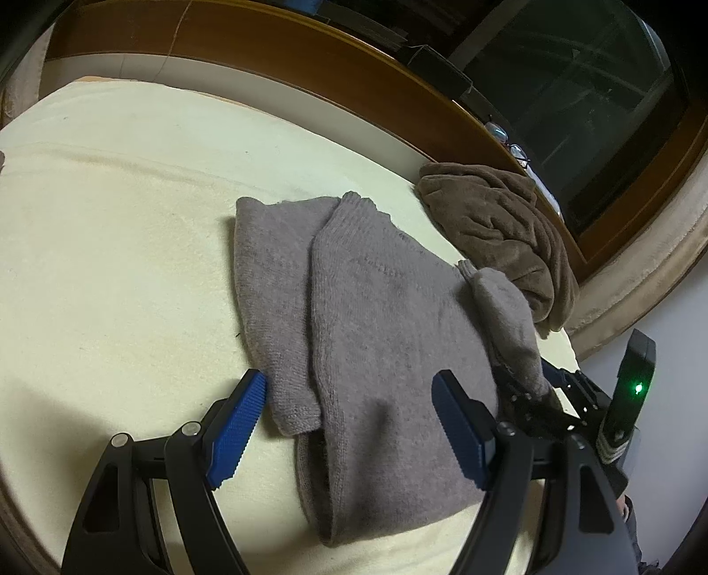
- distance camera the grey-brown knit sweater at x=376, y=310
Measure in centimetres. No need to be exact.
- It's 17 centimetres away.
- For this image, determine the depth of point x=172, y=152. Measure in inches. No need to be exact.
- Maybe 7 inches.
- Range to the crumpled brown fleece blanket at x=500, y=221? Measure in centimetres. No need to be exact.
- Maybe 34 centimetres.
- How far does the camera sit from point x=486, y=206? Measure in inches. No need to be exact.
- Somewhere near 13 inches.
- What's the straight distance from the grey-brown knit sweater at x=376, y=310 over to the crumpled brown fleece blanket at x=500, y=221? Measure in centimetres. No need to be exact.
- 29 centimetres
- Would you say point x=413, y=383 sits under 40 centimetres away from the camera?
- yes
